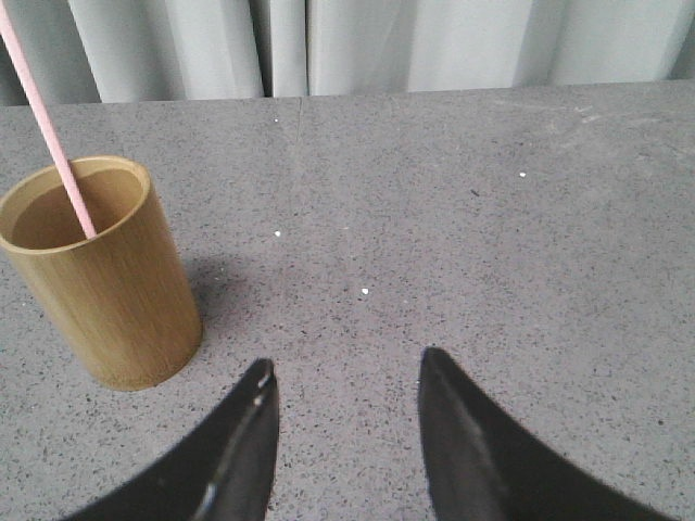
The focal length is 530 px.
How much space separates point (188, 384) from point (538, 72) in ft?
1.740

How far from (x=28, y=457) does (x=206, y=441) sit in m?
0.306

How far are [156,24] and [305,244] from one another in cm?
34.2

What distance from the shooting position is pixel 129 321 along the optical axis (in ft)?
0.995

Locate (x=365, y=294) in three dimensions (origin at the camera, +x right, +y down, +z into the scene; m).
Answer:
(0.016, 0.035, 0.401)

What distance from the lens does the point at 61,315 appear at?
29.0 centimetres

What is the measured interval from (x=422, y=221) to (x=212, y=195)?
19.3 cm

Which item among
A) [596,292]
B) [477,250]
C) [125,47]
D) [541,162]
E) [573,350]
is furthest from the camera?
[125,47]

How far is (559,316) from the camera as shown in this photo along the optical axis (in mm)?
381

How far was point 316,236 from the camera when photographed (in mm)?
450

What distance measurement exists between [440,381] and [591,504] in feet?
0.122

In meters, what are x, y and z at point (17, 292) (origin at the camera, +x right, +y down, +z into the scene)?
(-0.250, 0.034, 0.414)

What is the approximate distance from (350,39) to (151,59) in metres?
0.232

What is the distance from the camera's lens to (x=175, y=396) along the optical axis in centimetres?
34.3

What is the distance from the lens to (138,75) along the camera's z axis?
61.7cm

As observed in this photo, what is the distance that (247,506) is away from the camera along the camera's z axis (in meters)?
0.080

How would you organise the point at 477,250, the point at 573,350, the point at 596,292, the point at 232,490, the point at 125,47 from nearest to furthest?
1. the point at 232,490
2. the point at 573,350
3. the point at 596,292
4. the point at 477,250
5. the point at 125,47

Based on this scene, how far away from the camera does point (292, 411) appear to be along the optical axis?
1.096 feet

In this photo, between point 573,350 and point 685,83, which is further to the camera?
point 685,83

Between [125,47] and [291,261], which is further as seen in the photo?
[125,47]

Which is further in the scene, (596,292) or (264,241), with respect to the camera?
(264,241)

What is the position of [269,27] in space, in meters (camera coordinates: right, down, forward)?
(-0.080, -0.237, 0.578)

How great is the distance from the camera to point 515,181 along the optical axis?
0.494 m
